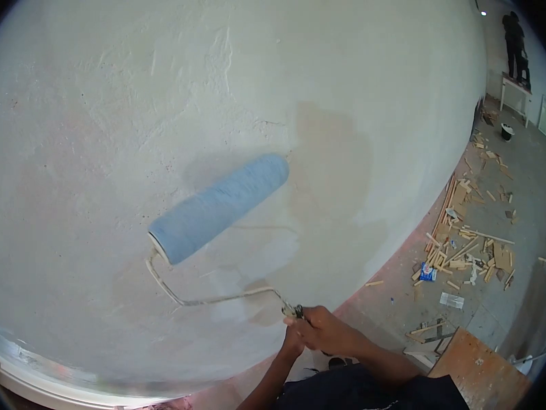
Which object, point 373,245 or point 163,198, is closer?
point 163,198

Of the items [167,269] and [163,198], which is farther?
[167,269]

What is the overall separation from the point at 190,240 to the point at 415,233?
1786 mm

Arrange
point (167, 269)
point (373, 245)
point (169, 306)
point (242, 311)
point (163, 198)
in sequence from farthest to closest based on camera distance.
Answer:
1. point (373, 245)
2. point (242, 311)
3. point (169, 306)
4. point (167, 269)
5. point (163, 198)

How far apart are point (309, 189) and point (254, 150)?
0.172m

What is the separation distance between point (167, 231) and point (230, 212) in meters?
0.082

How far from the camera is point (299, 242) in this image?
1.751 feet

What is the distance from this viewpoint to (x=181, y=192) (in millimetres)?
300

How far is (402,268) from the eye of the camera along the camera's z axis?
51.88 inches

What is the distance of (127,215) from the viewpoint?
265 millimetres

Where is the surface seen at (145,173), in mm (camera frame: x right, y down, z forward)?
(-178, -45, 253)

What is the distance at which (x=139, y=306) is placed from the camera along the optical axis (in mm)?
356

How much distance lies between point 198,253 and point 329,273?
0.580 metres

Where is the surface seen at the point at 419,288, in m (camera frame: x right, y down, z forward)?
(1.107, 0.615, 1.188)

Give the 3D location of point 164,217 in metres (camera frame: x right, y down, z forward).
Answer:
(-0.112, 0.013, 0.197)

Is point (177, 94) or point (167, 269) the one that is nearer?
point (177, 94)

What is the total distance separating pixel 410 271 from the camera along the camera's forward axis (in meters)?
1.289

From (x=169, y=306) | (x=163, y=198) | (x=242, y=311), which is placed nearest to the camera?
(x=163, y=198)

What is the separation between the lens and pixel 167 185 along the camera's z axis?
28.2 cm

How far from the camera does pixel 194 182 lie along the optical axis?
0.307m

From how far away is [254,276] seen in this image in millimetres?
511

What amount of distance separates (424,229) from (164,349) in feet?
6.222

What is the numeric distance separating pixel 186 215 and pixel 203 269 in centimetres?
24.6
